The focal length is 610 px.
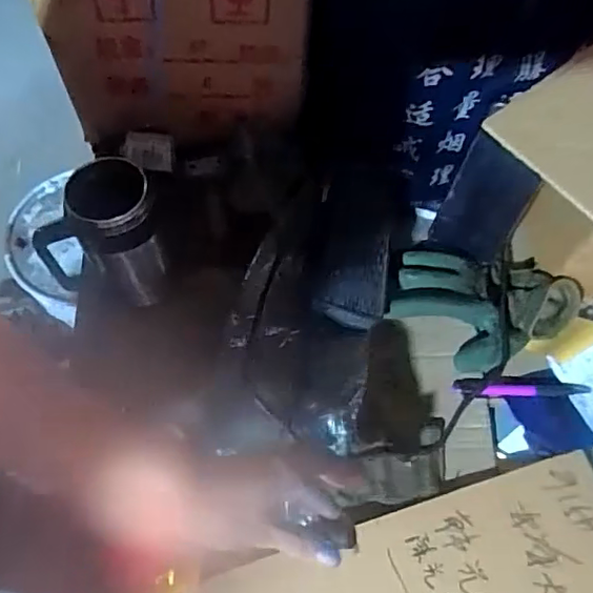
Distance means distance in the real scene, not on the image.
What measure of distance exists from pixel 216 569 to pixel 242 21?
0.503 metres

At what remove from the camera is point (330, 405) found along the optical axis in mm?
565

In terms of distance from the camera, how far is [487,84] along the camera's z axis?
0.546m

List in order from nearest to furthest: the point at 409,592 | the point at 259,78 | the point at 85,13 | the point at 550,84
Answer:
the point at 550,84 → the point at 409,592 → the point at 85,13 → the point at 259,78

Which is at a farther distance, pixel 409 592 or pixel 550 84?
pixel 409 592

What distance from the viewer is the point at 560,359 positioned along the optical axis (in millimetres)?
598

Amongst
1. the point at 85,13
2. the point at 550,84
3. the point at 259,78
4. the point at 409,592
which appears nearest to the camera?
the point at 550,84

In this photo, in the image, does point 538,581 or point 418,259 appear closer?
point 538,581

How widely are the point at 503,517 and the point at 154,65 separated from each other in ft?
1.822

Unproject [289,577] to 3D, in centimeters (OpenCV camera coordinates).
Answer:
(-0.6, 23.7, 51.2)

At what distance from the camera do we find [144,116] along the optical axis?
0.693 metres

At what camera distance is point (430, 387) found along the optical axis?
23.76 inches

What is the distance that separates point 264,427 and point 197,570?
0.131 meters

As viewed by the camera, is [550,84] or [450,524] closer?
[550,84]

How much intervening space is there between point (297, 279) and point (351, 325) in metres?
0.079

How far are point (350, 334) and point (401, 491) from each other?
0.498ft

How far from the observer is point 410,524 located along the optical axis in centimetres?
53.4

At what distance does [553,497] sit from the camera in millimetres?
547

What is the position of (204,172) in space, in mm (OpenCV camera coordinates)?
(-109, -146, 717)

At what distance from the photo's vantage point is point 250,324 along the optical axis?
0.611m

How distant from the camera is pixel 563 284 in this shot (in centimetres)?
59.2

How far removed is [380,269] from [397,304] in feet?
0.128

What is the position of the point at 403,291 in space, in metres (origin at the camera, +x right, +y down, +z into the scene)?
(0.111, -0.005, 0.633)
